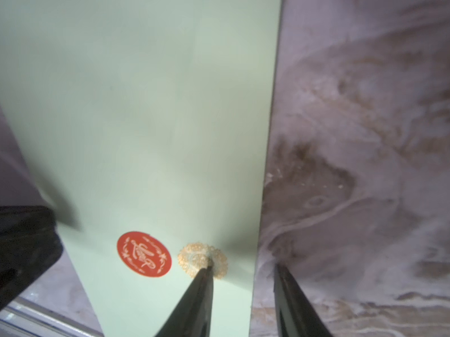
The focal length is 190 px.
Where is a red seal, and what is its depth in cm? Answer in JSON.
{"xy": [144, 253], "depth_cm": 10.1}
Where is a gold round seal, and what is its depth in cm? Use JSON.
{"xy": [197, 255], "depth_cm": 9.6}
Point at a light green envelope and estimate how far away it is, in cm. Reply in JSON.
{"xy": [133, 87], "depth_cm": 6.7}
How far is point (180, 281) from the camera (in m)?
0.106
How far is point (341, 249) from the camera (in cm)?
8.3
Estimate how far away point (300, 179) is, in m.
0.073
